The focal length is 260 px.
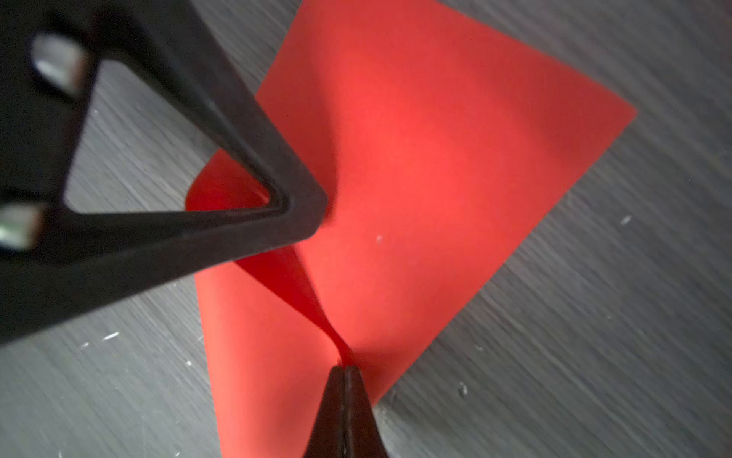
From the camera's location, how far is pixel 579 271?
3.12 inches

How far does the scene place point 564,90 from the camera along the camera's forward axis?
0.075 meters

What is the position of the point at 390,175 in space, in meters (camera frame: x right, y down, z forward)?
(0.013, -0.017, 0.084)

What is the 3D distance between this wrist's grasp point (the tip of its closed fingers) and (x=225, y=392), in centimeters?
5.3

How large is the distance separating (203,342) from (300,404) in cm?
4.8

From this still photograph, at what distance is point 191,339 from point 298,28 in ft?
0.398

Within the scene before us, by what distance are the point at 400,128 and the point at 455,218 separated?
32 mm

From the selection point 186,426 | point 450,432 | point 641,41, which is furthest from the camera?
point 186,426

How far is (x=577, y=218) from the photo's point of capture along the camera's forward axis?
0.256 ft

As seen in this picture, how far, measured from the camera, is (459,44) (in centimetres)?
7.9

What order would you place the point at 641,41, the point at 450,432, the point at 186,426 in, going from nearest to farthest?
the point at 641,41
the point at 450,432
the point at 186,426

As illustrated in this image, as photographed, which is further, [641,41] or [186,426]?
[186,426]

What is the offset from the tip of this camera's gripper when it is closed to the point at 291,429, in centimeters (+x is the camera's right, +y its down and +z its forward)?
(-2.3, 2.3, 0.7)

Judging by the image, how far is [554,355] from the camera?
83 mm

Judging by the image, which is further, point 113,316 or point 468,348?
point 113,316

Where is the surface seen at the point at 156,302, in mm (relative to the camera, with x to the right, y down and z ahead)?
(-85, 29, 112)

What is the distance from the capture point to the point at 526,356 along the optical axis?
0.085m

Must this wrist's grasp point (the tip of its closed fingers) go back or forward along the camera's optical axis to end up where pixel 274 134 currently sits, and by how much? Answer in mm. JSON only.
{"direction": "back", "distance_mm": 31}

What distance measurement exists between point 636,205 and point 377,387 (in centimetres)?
9.7

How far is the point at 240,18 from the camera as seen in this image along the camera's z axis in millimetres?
92

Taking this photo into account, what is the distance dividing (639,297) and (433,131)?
0.078m

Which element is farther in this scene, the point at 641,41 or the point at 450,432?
the point at 450,432

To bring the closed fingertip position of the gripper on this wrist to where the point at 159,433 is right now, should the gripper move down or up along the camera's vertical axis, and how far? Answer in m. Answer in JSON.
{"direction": "down", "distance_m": 0.037}

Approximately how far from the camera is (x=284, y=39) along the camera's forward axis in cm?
8.8

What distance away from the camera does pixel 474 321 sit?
87 mm

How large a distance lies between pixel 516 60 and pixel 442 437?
0.120 m

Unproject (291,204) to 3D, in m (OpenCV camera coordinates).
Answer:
(-0.018, -0.008, 0.075)
